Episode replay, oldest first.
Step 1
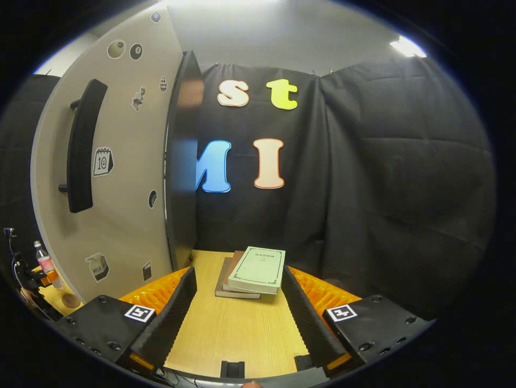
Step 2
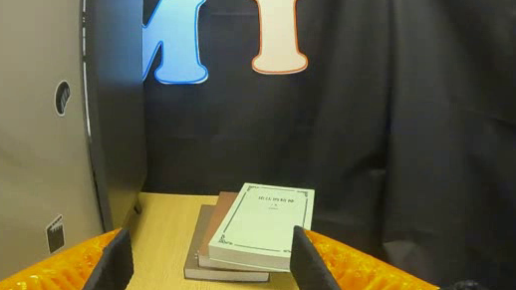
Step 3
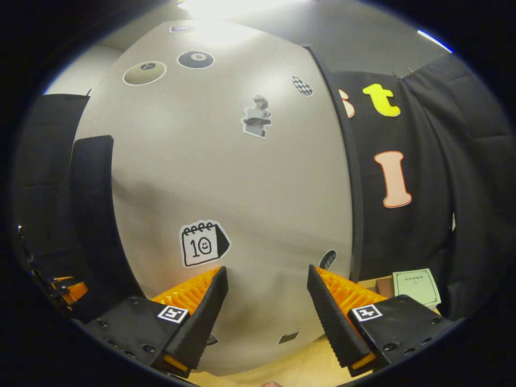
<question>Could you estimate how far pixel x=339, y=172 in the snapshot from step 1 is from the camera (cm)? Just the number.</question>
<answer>73.4</answer>
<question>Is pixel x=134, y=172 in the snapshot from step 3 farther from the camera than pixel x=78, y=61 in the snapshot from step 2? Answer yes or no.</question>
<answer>No.</answer>
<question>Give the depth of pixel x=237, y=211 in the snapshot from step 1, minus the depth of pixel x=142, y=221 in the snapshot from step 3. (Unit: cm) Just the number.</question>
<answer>69.5</answer>
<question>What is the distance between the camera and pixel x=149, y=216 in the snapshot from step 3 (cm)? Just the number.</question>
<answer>11.1</answer>
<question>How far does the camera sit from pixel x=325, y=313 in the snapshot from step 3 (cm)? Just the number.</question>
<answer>7.8</answer>
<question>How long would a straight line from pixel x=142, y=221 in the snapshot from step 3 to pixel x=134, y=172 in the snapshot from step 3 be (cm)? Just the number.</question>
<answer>4.3</answer>
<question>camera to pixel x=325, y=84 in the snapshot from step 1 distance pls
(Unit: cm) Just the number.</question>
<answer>79.0</answer>
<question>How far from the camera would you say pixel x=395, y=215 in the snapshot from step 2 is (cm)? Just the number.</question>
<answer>78.8</answer>
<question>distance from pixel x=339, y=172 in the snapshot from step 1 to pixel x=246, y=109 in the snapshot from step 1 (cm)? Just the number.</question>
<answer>57.7</answer>
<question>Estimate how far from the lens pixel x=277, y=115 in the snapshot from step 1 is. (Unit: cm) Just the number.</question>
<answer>81.5</answer>
